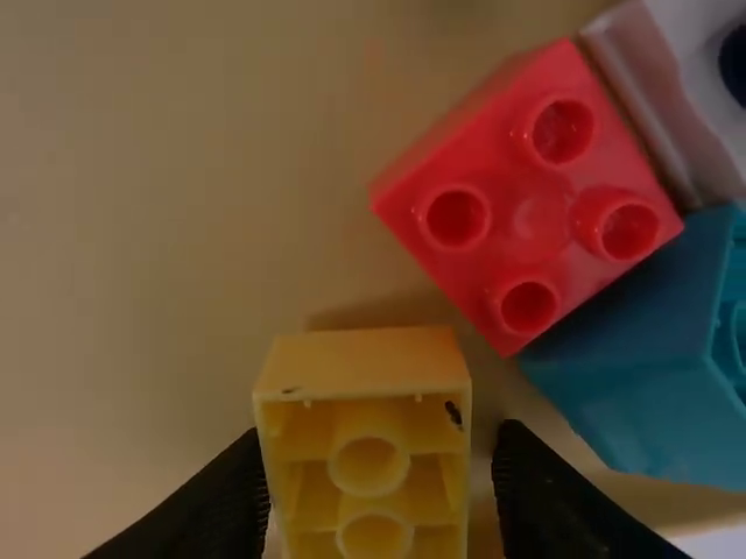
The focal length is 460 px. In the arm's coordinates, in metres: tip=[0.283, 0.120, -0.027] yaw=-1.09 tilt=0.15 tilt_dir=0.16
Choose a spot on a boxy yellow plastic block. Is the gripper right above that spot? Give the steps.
Boxy yellow plastic block: pixel (363, 359)
Going straight down, the gripper lands at: (385, 448)
Error right in the picture ≈ -0.005 m
Error up in the picture ≈ 0.027 m
Picture right, in the arm's axes = (cos(yaw), sin(yaw)) = (cos(-1.09), sin(-1.09)) = (0.462, -0.887)
Picture up, in the arm's axes = (-sin(yaw), cos(yaw)) = (0.887, 0.462)
Move = error right × picture right + error up × picture up = -0.005 × (0.462, -0.887) + 0.027 × (0.887, 0.462) = (0.022, 0.017) m
Target = tip + move = (0.283, 0.120) + (0.022, 0.017) = (0.305, 0.137) m
Length of the move = √(0.022² + 0.017²) = 0.028 m
Lined up (within 0.02 m)? 0.028 ≥ 0.02, so no
